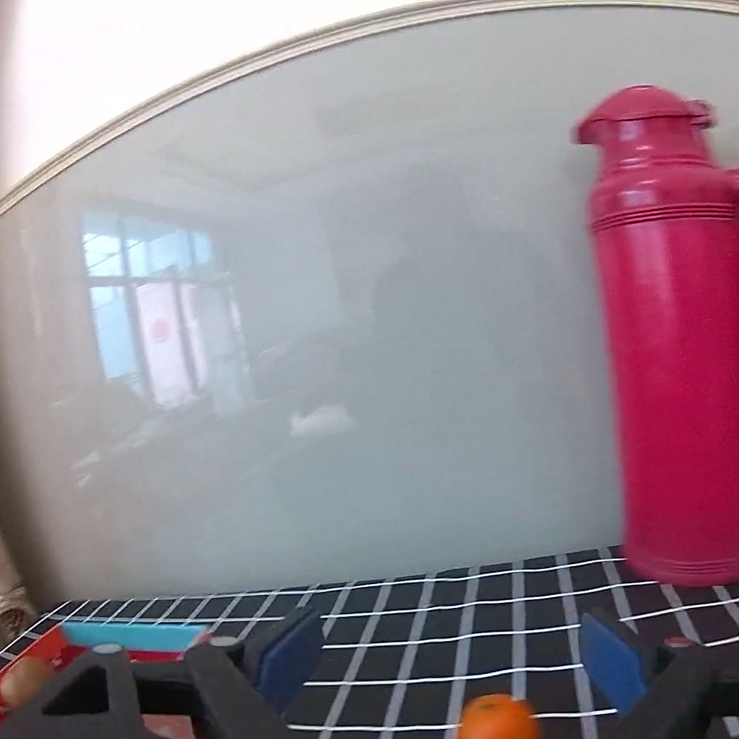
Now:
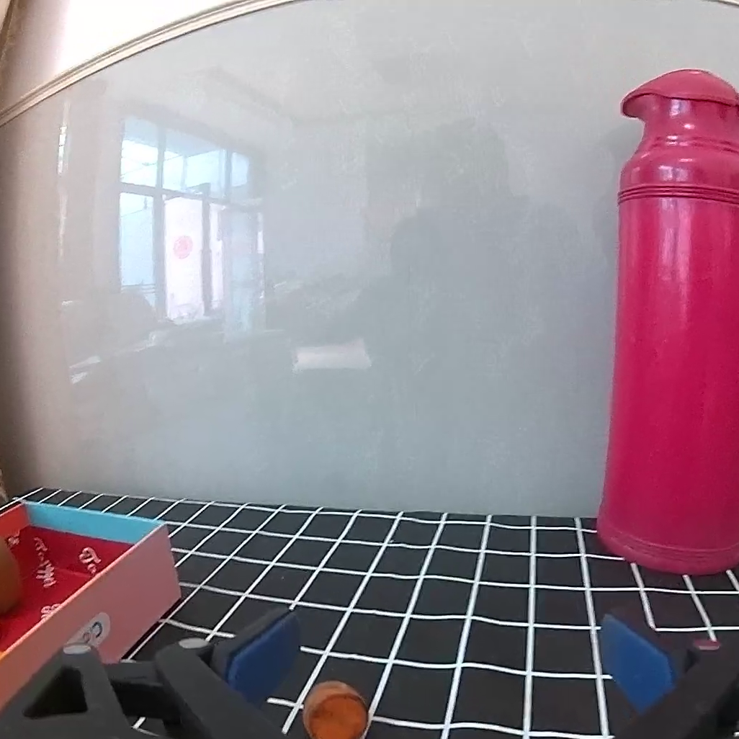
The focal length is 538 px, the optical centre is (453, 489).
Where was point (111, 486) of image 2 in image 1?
[137, 589]
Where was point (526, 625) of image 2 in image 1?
[572, 667]
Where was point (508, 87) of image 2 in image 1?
[460, 135]
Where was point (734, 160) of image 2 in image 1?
[694, 172]
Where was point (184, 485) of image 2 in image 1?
[211, 580]
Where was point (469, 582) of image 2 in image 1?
[509, 633]
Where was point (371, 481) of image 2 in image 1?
[395, 547]
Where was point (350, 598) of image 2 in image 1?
[397, 669]
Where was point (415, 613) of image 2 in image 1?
[466, 674]
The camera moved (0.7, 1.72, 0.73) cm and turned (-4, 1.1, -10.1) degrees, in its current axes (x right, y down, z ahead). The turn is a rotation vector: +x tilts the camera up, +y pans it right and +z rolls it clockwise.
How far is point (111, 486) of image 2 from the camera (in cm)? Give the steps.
Same point in image 1: (137, 589)
Lens distortion: too large to triangulate
Estimated depth ≈ 56.2 cm
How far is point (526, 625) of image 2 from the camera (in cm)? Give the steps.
Same point in image 1: (572, 667)
Lens distortion: too large to triangulate
Estimated depth ≈ 32.1 cm
